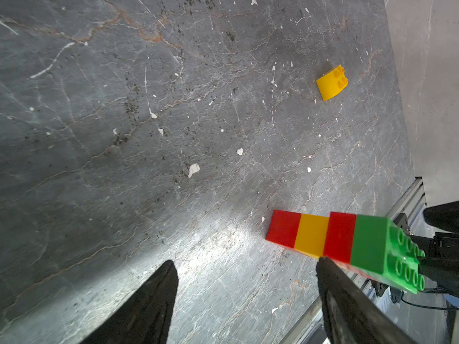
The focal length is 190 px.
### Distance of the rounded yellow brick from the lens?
27.8 centimetres or so.

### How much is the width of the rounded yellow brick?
3.3 centimetres wide.

